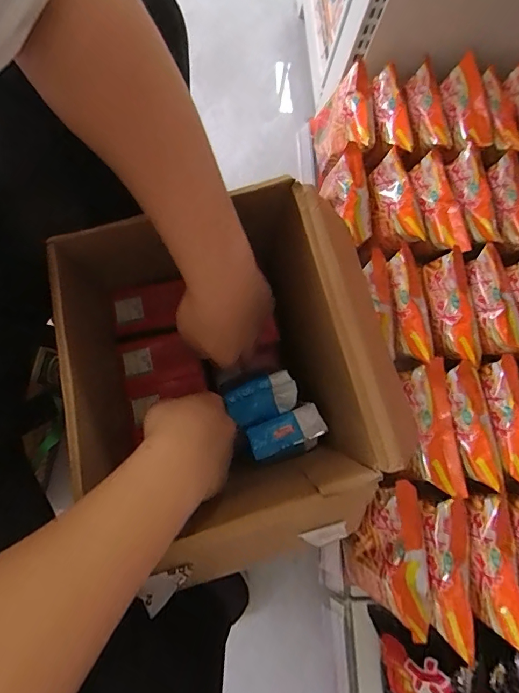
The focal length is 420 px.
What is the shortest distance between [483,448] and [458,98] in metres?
0.451

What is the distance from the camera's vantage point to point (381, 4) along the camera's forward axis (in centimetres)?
45.9

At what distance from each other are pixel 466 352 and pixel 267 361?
24.4 cm

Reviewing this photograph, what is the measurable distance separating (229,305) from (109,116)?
0.173m

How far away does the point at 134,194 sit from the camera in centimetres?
30.9

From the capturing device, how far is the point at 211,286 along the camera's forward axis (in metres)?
0.330

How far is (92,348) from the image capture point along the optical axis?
1.731 ft

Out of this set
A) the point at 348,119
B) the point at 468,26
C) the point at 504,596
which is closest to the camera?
the point at 504,596

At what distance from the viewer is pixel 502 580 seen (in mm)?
481

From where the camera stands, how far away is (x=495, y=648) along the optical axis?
504mm

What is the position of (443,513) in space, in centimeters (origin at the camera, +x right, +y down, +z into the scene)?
(19.1, 16.6, 48.9)

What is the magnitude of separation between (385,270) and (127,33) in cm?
37.2

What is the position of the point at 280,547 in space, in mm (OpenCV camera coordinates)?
(28, 293, 702)

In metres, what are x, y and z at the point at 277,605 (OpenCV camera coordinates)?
(0.022, 0.365, 0.687)

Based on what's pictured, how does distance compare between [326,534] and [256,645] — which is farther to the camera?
[256,645]

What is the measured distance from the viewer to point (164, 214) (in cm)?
31.0

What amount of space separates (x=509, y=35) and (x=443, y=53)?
0.595 ft

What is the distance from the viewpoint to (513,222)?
531 millimetres

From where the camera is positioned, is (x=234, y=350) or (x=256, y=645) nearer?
(x=234, y=350)

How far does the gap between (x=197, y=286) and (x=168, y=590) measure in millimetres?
246

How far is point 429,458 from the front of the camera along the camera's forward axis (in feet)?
1.630

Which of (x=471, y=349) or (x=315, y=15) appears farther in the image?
(x=315, y=15)

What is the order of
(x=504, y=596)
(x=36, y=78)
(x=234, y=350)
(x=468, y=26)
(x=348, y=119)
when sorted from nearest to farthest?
(x=36, y=78) → (x=234, y=350) → (x=504, y=596) → (x=348, y=119) → (x=468, y=26)
